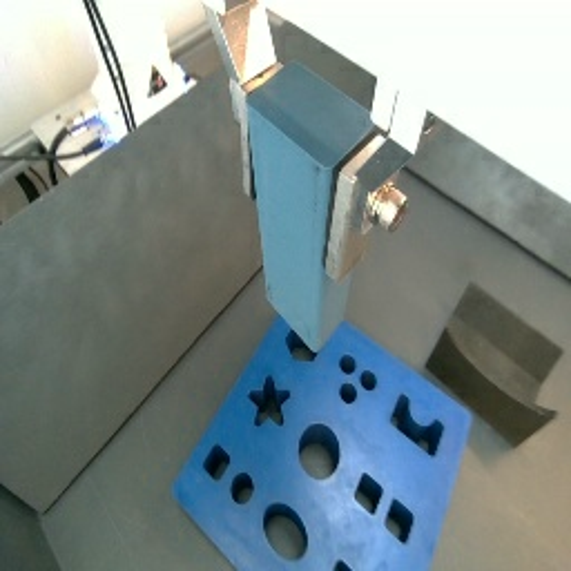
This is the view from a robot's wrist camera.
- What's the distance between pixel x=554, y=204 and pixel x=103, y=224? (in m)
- About 0.617 metres.
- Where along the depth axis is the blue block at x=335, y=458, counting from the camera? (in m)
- About 0.382 metres.
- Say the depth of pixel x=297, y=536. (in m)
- About 0.364 metres.
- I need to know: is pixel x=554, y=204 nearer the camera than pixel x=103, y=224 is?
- No.
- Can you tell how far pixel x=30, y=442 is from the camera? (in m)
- About 0.366 metres.
